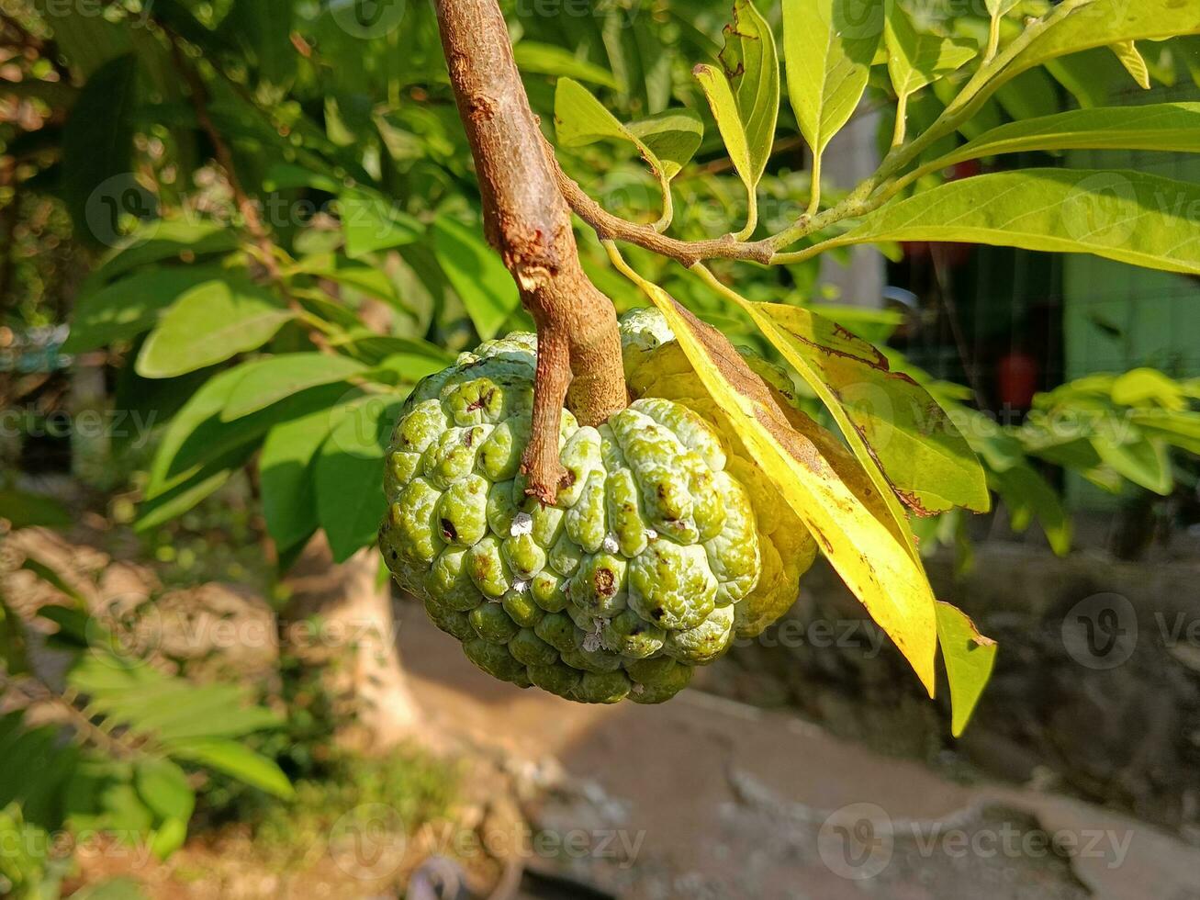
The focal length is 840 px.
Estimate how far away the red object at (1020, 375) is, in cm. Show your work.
Edge pixels: (1017, 349), (1017, 410)
True size ≈ 9.1 cm
Apparent size = 410 - 349 = 61 px
Depth = focal length * true size / apparent size = 840 * 9.1 / 61 = 125.3 cm
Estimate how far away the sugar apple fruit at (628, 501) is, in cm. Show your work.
Edge pixels: (436, 372), (708, 663)
True size ≈ 7.6 cm
Apparent size = sqrt((708 - 436)^2 + (663 - 372)^2) = 398 px
Depth = focal length * true size / apparent size = 840 * 7.6 / 398 = 16.0 cm
